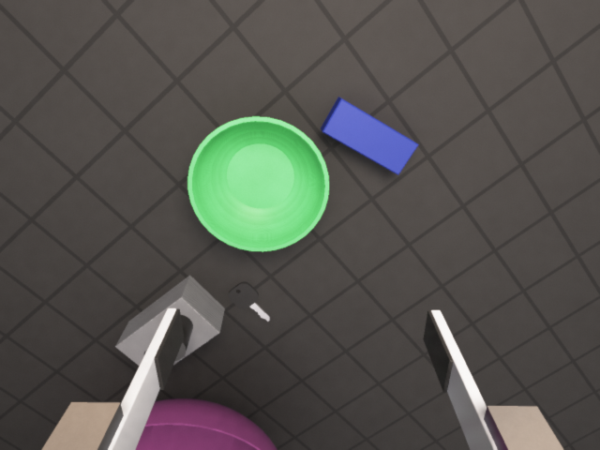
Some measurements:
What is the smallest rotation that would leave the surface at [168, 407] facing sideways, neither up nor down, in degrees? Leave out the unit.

21

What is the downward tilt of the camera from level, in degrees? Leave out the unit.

67

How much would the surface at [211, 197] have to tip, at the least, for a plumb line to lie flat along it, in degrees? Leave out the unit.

37

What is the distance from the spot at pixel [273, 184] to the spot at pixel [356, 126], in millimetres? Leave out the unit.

80

